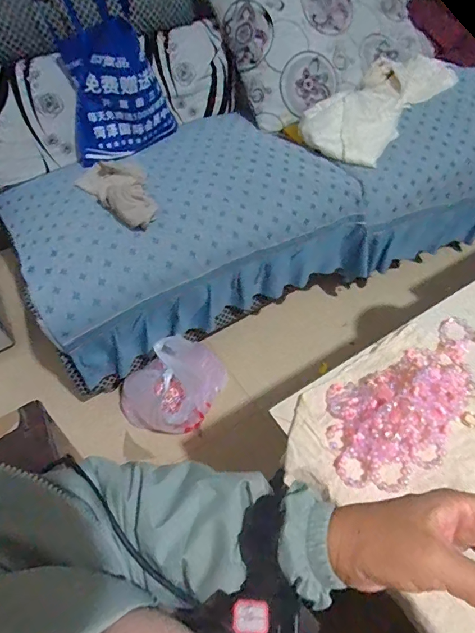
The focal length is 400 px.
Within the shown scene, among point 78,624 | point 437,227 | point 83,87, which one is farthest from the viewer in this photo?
point 437,227

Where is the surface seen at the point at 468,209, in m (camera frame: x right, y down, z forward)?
(0.773, -0.358, 1.332)

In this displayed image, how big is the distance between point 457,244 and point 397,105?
532 millimetres

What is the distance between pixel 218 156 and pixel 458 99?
0.802m

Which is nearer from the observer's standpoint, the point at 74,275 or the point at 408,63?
the point at 74,275

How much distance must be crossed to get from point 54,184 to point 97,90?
286mm

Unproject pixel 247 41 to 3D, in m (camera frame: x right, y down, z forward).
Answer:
(0.032, -0.856, 1.241)

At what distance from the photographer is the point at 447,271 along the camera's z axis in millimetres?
1420

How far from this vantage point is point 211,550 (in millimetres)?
290

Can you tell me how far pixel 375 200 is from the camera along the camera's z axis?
112.9 centimetres

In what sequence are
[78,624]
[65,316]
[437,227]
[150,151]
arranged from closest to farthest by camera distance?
1. [78,624]
2. [65,316]
3. [150,151]
4. [437,227]

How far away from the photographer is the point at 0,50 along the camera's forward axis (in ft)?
3.440

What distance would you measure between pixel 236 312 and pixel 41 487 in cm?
97.7

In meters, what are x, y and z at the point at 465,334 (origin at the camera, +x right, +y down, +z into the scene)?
(0.350, 0.028, 0.612)

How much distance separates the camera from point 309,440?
52.2 centimetres

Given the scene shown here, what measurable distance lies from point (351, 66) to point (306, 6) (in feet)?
0.735

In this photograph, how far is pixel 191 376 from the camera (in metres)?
1.086

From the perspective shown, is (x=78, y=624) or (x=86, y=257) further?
(x=86, y=257)

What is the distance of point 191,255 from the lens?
95.8 centimetres

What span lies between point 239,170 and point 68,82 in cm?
56.1

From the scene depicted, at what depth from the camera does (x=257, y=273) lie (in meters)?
1.112

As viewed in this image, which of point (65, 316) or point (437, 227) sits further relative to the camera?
point (437, 227)

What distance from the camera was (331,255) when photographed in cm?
121.0
